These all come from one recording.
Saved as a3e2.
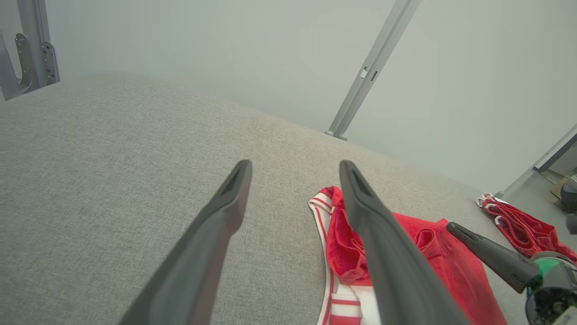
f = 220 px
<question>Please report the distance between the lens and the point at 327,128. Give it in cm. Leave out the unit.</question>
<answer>83.6</answer>
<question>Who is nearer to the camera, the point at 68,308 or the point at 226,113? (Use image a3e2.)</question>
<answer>point at 68,308</answer>
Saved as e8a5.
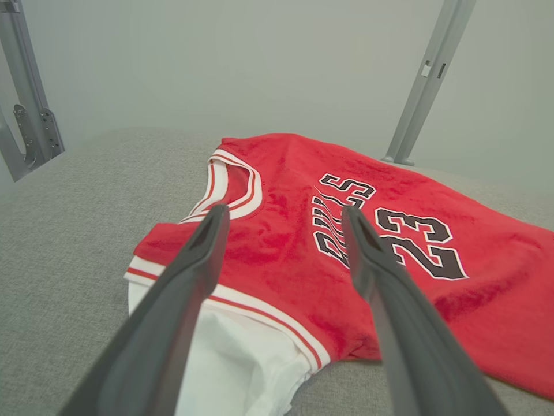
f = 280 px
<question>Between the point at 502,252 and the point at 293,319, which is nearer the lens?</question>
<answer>point at 293,319</answer>
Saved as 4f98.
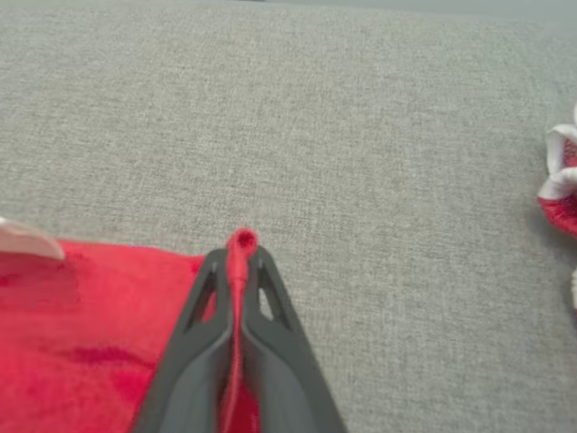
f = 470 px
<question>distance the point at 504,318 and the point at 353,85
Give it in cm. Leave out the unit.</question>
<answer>11.8</answer>
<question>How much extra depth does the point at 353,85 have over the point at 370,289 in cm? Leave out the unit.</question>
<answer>6.2</answer>
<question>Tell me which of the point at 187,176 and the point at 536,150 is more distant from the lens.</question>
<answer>point at 536,150</answer>
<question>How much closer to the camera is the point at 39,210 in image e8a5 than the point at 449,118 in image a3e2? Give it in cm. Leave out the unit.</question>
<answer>55.8</answer>
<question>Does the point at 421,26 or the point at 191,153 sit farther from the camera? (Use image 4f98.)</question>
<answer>point at 421,26</answer>
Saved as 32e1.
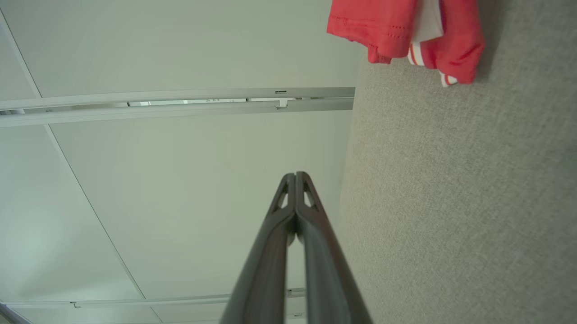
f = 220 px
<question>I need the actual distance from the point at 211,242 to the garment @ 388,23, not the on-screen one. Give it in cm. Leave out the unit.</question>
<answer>92.6</answer>
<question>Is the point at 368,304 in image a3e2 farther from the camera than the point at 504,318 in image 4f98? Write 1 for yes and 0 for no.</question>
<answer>1</answer>
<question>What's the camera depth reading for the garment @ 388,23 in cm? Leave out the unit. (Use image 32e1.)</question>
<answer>14.1</answer>
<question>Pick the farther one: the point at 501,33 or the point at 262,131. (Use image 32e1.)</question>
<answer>point at 262,131</answer>
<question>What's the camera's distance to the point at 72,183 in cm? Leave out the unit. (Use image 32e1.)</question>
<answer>70.5</answer>
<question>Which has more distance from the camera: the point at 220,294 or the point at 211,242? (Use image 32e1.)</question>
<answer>point at 220,294</answer>
